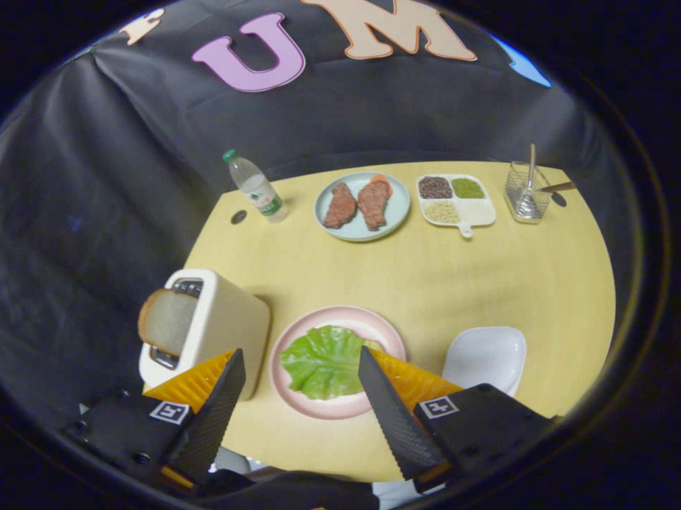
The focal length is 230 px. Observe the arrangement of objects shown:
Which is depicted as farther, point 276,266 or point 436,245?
point 276,266

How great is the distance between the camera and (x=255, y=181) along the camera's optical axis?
44.6 cm

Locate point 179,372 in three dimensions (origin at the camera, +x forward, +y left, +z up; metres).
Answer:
(0.193, 0.186, -0.163)

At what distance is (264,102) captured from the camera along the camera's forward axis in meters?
0.52

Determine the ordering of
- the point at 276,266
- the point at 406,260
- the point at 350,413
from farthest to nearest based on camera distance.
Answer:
1. the point at 276,266
2. the point at 406,260
3. the point at 350,413

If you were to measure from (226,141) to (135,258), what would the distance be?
0.56 meters

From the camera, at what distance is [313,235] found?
49.9 cm

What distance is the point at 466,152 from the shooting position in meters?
0.59

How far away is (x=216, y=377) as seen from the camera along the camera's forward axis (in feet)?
0.29

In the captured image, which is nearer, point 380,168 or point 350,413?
point 350,413

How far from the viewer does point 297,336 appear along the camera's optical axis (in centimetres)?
35.2

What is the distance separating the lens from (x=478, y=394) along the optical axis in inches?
2.67

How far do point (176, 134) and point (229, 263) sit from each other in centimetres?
60.3

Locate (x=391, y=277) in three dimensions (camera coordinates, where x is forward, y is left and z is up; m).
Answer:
(0.396, -0.089, -0.043)

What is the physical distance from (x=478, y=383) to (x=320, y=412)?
241mm

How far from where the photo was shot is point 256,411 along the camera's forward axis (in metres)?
0.29

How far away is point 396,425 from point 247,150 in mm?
857

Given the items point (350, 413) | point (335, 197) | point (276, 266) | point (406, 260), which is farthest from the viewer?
point (335, 197)

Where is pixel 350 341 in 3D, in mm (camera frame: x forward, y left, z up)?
(325, -18, -148)

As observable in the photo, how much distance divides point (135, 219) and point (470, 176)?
1.00 metres

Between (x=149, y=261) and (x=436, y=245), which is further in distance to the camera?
(x=149, y=261)

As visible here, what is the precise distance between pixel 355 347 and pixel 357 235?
0.787 ft

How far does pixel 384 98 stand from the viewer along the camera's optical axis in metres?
0.49
